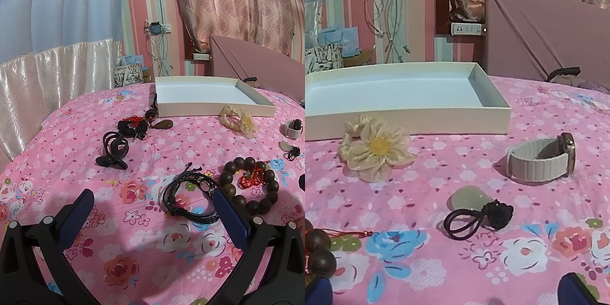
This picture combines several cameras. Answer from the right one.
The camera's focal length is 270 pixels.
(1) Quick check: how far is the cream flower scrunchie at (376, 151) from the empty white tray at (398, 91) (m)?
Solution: 0.23 m.
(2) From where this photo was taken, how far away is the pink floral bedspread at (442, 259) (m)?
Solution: 0.17 m.
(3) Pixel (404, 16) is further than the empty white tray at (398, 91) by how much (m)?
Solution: 0.75 m.
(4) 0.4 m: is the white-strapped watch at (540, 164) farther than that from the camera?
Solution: No.
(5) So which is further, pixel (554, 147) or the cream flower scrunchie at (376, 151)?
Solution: Pixel (554, 147).
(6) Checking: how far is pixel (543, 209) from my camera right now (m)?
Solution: 0.22 m.
